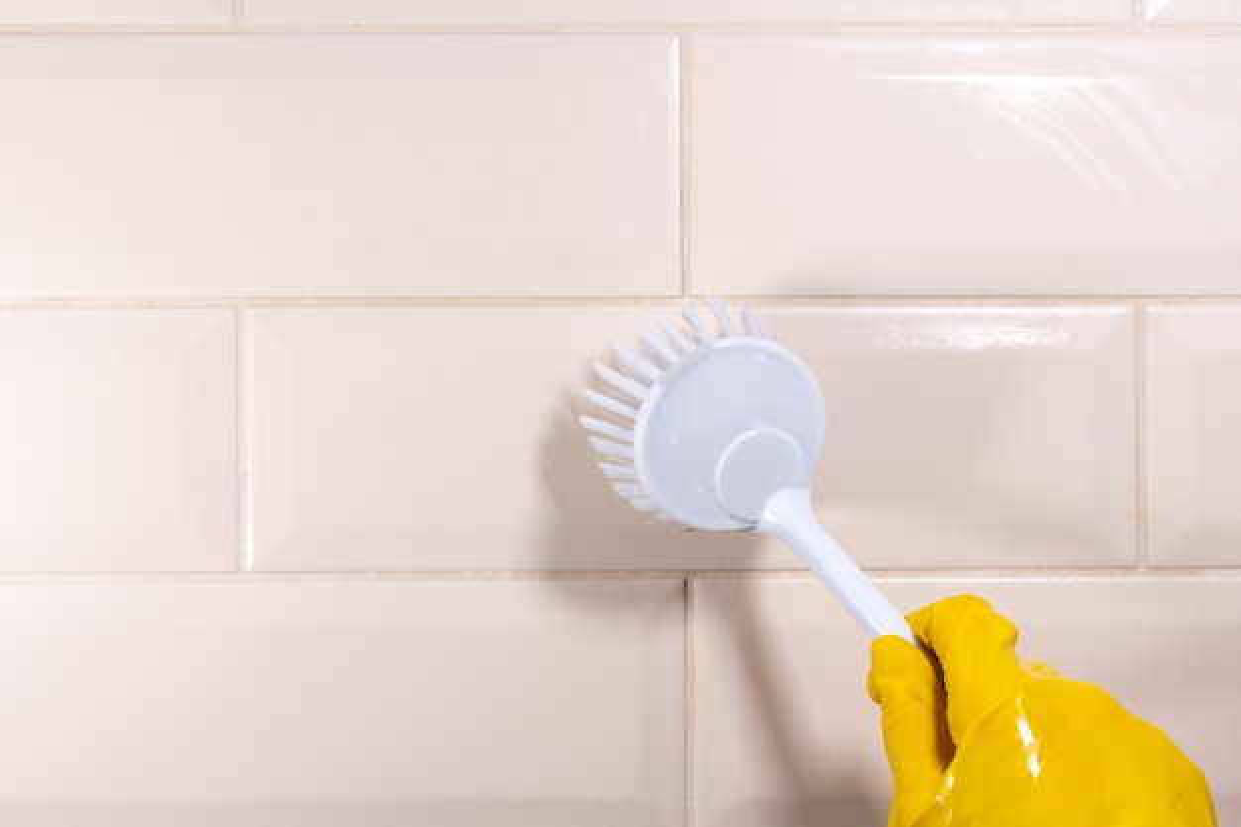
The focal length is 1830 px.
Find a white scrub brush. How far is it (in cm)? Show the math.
Pixel: (724, 443)
Edge pixels: (625, 348), (910, 641)
Apparent size = √((910 − 625)² + (641 − 348)²) = 409 px
Actual size ≈ 13.5 cm
Depth = focal length × actual size / apparent size = 1830 × 13.5 / 409 = 60.4 cm
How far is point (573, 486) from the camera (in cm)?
66.4
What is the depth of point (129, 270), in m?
0.66
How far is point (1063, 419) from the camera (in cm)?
66.8
